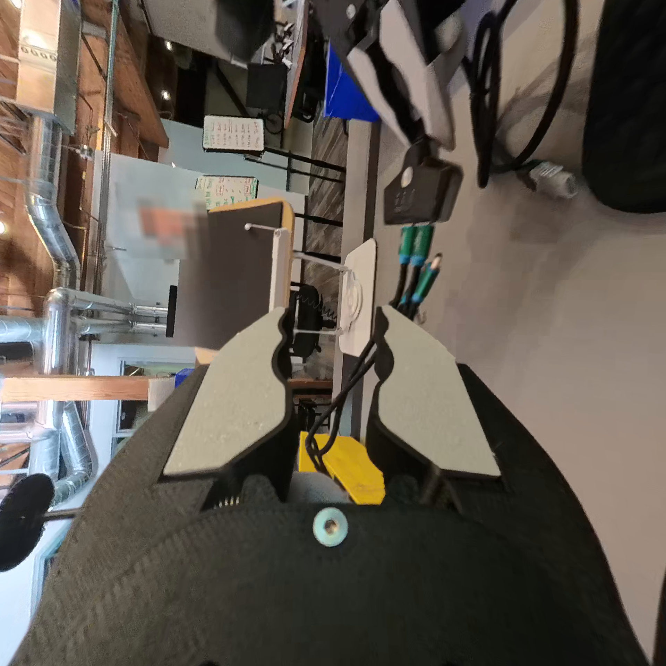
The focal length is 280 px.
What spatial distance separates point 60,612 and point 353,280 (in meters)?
0.57

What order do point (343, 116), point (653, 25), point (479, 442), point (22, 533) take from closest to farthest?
point (479, 442) < point (653, 25) < point (343, 116) < point (22, 533)

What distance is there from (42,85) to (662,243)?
4.08 m

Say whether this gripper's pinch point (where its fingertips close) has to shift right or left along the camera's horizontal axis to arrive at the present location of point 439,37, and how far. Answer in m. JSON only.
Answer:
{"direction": "right", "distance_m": 0.069}

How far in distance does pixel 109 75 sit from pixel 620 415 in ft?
19.12

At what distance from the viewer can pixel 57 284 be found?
289.5cm

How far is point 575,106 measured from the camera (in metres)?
0.21

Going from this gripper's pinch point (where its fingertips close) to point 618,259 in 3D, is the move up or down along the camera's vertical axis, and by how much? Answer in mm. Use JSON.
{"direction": "up", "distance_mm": 36}

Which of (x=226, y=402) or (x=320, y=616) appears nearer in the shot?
(x=320, y=616)

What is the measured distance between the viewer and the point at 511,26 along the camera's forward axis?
265 millimetres

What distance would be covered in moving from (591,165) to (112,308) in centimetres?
427.0

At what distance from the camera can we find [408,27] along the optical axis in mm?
173

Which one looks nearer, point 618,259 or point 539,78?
point 618,259

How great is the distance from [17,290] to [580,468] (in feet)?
15.62

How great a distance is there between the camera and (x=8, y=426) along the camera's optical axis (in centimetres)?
236.1

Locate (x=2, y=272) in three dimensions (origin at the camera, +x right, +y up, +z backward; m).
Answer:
(-3.583, 0.660, -3.027)

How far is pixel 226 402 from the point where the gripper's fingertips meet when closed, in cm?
7.8

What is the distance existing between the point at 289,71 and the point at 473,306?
2.95 m

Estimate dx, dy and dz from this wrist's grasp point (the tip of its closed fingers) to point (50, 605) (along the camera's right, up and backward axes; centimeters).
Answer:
(-4.5, -5.3, 9.9)

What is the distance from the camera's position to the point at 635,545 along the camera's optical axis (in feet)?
0.53

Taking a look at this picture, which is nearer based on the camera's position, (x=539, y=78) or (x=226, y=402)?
(x=226, y=402)

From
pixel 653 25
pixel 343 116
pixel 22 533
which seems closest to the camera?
pixel 653 25

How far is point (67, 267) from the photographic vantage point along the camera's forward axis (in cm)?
290.1

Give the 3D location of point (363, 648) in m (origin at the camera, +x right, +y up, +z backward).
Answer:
(0.004, -0.042, -0.037)

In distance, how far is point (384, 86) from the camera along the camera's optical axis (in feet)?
0.73

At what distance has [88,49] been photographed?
344.4 centimetres

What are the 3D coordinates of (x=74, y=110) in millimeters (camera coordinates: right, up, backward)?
(-2496, 2151, -2697)
